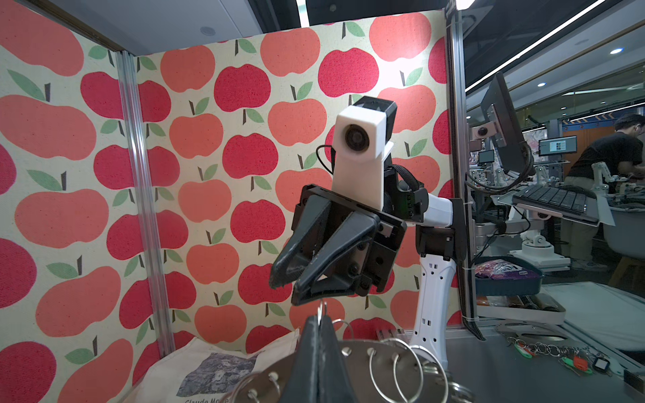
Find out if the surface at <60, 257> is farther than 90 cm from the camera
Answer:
Nope.
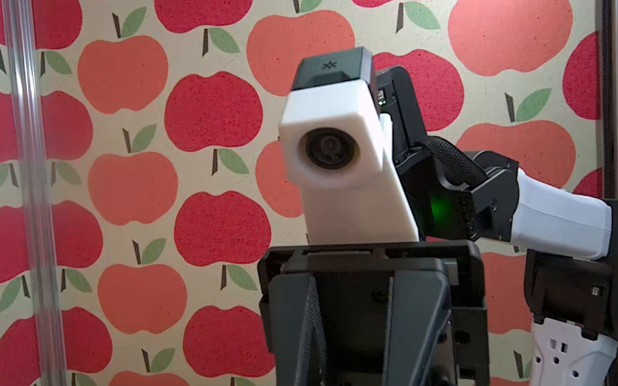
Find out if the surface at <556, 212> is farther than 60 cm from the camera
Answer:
Nope.
